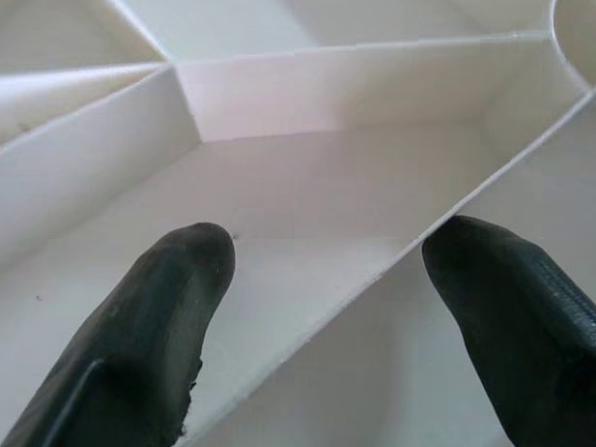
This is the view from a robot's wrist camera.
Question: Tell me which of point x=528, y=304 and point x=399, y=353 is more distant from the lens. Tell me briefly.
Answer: Between point x=528, y=304 and point x=399, y=353, the greater distance from the camera belongs to point x=399, y=353.

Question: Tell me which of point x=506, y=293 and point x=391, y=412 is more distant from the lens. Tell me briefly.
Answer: Between point x=506, y=293 and point x=391, y=412, the greater distance from the camera belongs to point x=391, y=412.

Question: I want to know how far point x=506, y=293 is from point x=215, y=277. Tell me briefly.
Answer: A straight line from point x=506, y=293 to point x=215, y=277 would be 2.3in long.

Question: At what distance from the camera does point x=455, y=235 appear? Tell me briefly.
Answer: Looking through the camera, point x=455, y=235 is about 3.3in away.

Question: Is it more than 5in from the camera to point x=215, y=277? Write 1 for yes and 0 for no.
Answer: 0

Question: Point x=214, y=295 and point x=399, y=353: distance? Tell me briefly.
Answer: The distance of point x=214, y=295 from point x=399, y=353 is about 1.9in.

